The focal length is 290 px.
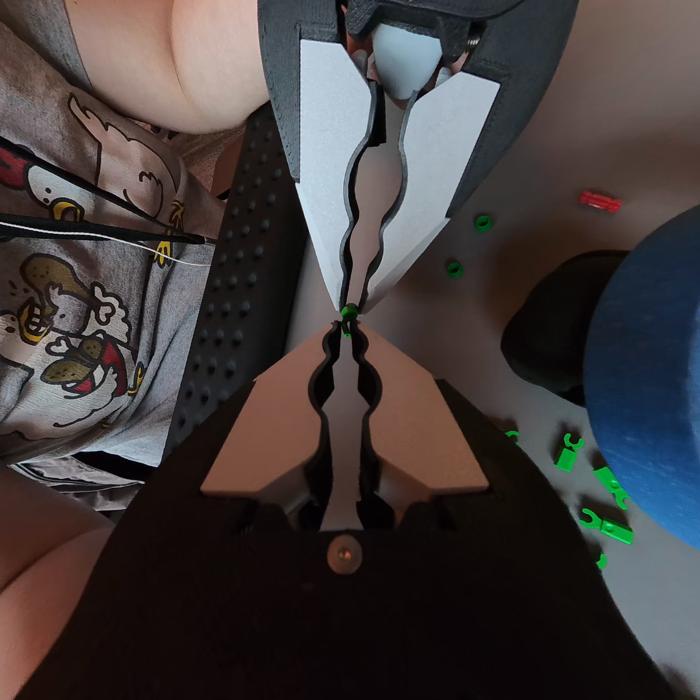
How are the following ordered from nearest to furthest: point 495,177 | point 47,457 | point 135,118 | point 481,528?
point 481,528, point 495,177, point 47,457, point 135,118

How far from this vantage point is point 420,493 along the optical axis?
0.064m

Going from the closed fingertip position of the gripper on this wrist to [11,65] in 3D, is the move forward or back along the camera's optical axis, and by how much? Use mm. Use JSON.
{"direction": "forward", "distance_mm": 63}

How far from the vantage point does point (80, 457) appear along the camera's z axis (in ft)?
1.403

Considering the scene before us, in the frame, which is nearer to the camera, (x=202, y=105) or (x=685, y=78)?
(x=685, y=78)

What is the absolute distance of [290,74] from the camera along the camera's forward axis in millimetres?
97

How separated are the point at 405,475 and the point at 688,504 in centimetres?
5.8

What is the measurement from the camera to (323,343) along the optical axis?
115 millimetres

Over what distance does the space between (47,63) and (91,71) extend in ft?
0.095

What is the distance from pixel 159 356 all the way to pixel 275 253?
16.2cm

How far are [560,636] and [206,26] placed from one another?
0.358 metres

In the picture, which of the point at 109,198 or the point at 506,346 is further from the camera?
the point at 109,198

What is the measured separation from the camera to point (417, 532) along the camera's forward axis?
53 mm

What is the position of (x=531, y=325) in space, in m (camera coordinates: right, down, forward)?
(0.063, -0.009, 0.101)

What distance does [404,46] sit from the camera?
0.103 metres

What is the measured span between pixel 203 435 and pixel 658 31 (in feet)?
0.812

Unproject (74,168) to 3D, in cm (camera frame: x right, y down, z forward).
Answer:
(-22.3, -14.7, 23.7)

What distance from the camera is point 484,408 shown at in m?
0.136

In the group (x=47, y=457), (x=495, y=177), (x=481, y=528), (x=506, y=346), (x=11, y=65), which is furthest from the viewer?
(x=47, y=457)

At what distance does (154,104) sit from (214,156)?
1.761 metres

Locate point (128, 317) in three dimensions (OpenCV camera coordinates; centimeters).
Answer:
(-19.3, -2.9, 25.6)

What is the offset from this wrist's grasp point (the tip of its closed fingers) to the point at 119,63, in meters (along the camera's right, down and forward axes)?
(-0.198, -0.235, 0.101)

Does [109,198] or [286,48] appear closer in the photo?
[286,48]

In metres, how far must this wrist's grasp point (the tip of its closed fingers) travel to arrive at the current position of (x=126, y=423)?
0.295

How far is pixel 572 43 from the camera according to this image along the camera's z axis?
0.495 feet

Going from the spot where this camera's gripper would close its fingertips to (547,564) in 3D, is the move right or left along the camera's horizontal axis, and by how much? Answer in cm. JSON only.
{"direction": "right", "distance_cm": 3.7}

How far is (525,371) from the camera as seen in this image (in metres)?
0.108
